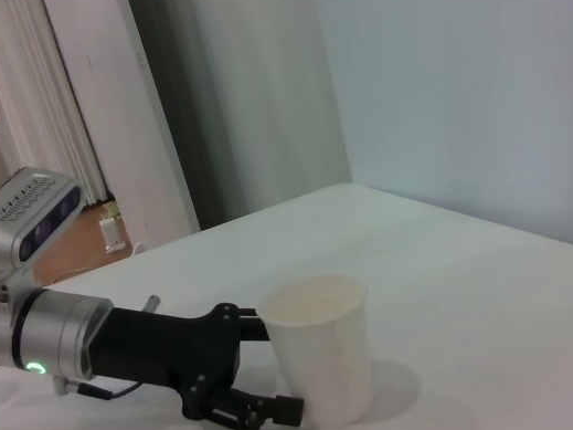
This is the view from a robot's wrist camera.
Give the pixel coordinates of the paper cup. x=319, y=357
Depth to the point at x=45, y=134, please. 3.181 metres
